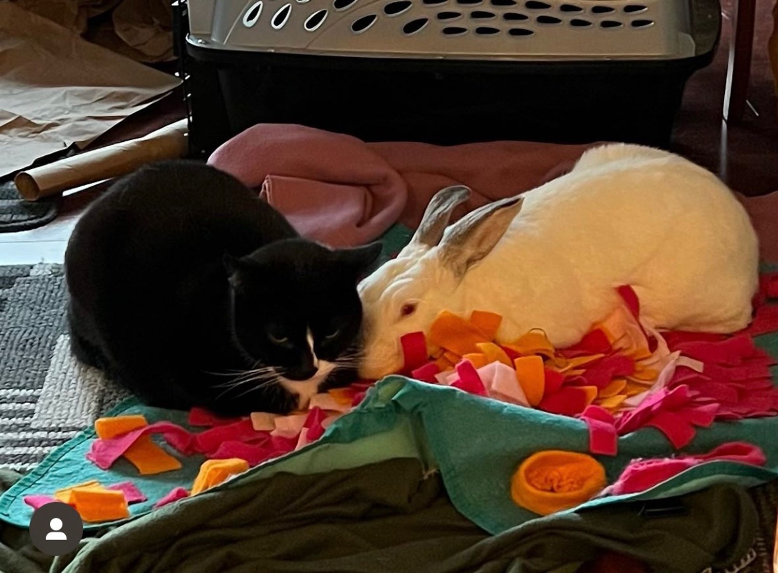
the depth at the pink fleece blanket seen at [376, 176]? ~1.88 m
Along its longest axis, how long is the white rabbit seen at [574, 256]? ~0.39 m
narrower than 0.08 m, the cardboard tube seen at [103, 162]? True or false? true
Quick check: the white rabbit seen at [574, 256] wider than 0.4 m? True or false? false
